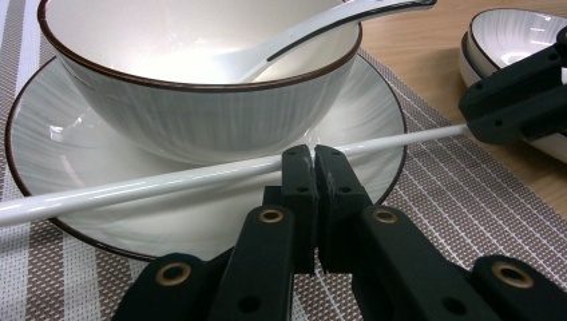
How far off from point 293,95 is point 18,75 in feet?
0.66

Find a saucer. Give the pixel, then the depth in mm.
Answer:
(54,154), 121 mm

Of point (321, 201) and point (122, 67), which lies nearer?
point (321, 201)

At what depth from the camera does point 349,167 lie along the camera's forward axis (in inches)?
3.46

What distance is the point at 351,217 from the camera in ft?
0.24

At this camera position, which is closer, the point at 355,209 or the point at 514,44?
the point at 355,209

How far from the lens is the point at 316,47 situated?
0.14 metres

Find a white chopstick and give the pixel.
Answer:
(134, 187)

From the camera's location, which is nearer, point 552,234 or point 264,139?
point 264,139

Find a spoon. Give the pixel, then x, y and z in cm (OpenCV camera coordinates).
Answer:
[301,36], at (0.7, -5.2, 12.1)

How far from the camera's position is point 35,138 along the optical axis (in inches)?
4.67

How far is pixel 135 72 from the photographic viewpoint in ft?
0.43

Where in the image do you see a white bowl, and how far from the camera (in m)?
(201,114), 0.083 m

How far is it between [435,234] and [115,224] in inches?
5.45

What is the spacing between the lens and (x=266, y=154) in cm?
10.0

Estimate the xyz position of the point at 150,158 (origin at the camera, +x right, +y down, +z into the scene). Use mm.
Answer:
(-66, -1, 144)

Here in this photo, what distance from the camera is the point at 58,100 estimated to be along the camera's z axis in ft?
0.45

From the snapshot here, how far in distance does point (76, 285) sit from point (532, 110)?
19.6cm

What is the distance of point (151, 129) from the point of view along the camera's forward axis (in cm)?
9.0

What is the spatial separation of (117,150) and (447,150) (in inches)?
7.44

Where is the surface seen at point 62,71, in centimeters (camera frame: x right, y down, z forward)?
(-11.1, -4.5, 14.5)
